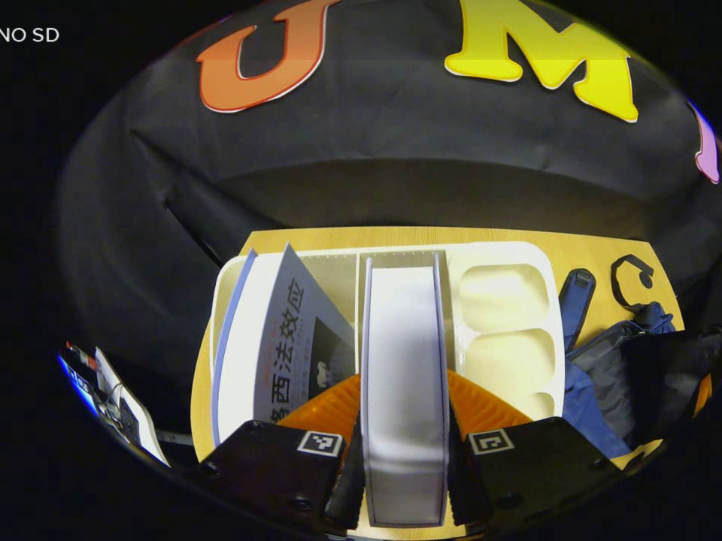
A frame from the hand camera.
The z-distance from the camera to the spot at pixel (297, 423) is 0.083 metres.
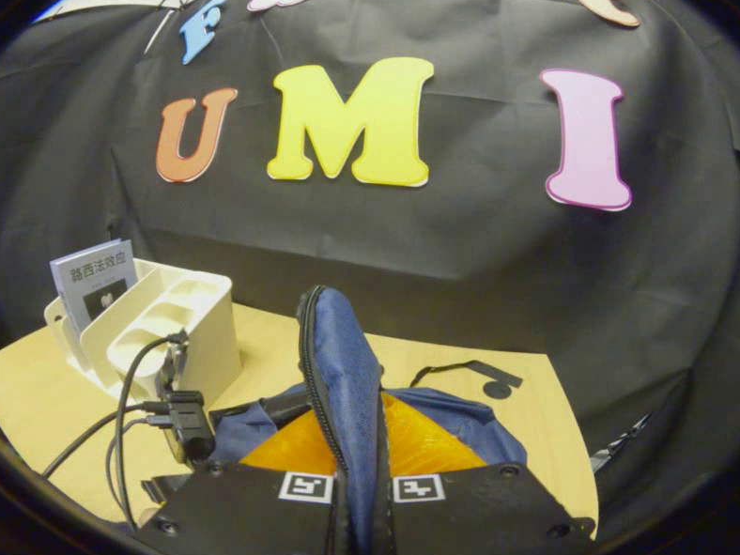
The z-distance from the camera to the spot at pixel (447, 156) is 0.484 metres.
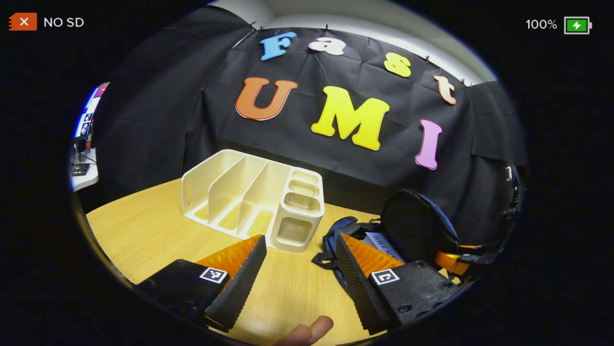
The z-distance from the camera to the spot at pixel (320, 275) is 0.279 metres.
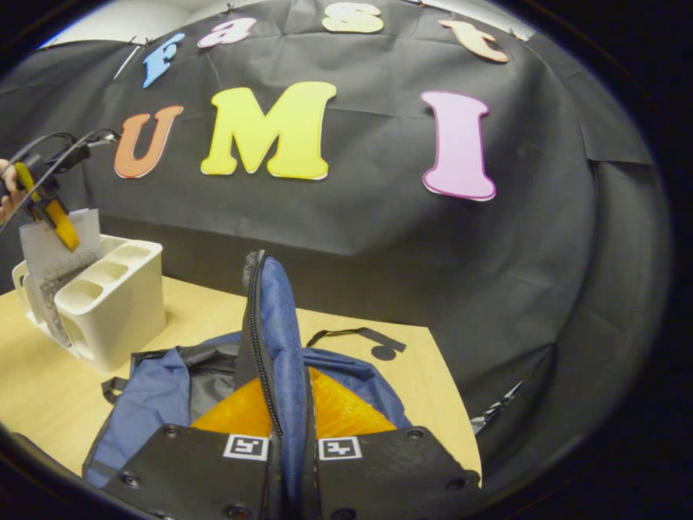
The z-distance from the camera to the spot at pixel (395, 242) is 0.548 metres.
